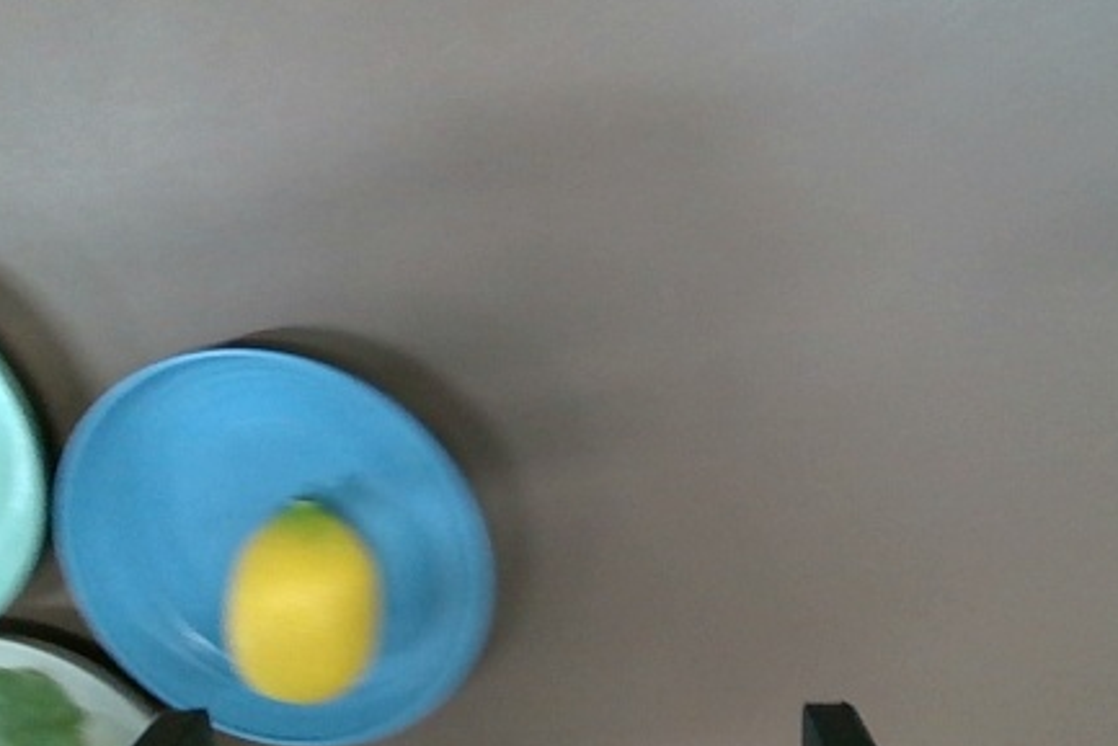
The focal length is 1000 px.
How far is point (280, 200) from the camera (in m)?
0.423
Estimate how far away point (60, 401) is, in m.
0.469
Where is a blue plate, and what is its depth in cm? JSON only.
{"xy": [148, 496], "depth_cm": 46.7}
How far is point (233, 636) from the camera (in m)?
0.422
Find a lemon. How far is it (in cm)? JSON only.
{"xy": [305, 605], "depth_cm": 41.7}
